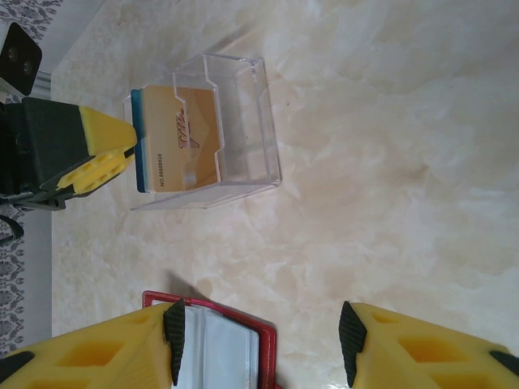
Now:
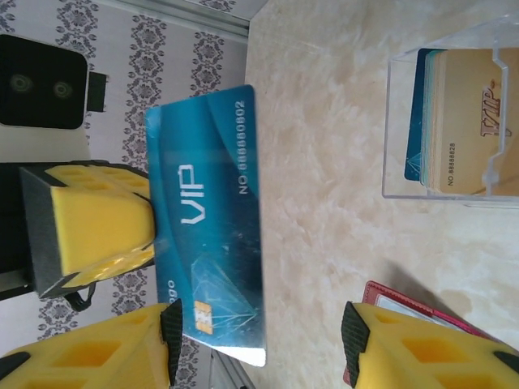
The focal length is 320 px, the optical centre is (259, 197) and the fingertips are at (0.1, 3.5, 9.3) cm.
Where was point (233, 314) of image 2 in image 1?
out of view
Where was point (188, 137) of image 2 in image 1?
out of view
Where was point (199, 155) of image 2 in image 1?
out of view
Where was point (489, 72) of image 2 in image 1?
[177, 103]
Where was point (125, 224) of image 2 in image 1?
out of view
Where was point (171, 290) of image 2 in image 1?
out of view
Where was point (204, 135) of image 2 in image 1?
out of view
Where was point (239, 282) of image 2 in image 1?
out of view
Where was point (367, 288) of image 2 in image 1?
[144, 298]
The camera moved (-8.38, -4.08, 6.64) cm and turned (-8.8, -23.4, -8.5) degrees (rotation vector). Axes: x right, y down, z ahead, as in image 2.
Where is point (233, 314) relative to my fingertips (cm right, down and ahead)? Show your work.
Match in image 1: out of view, so can't triangulate
Estimated depth ≈ 10.2 cm
Right of the camera = (x - centre x) × depth / focal length = (233 - 259) × 10.2 / 320 = -0.8 cm
Down from the camera = (y - centre y) × depth / focal length = (314 - 197) × 10.2 / 320 = 3.7 cm
Offset = (right, down, depth) - fingertips = (-0.8, 3.7, 10.2) - (0.1, 3.5, 9.3) = (-0.9, 0.2, 0.9) cm
Between the fingers? maybe
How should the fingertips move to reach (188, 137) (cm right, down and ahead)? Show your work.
Match in image 1: out of view, so can't triangulate
Estimated depth ≈ 10.5 cm
Right of the camera = (x - centre x) × depth / focal length = (188 - 259) × 10.5 / 320 = -2.3 cm
Down from the camera = (y - centre y) × depth / focal length = (137 - 197) × 10.5 / 320 = -2.0 cm
Offset = (right, down, depth) - fingertips = (-2.3, -2.0, 10.5) - (0.1, 3.5, 9.3) = (-2.4, -5.5, 1.2) cm
Between the fingers? no
